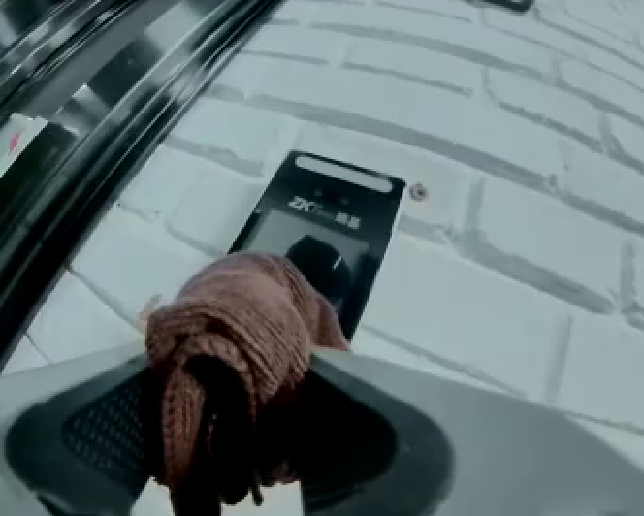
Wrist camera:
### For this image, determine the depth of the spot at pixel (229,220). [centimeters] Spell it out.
Eighteen centimetres.

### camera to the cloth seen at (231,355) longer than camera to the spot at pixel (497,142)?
No.

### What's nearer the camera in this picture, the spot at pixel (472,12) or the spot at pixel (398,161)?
The spot at pixel (398,161).

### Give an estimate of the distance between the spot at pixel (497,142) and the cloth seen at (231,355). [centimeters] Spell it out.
Twenty-three centimetres.

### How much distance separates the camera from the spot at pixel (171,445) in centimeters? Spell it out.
Eight centimetres.

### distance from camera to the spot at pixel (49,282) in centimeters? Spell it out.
Fifteen centimetres.

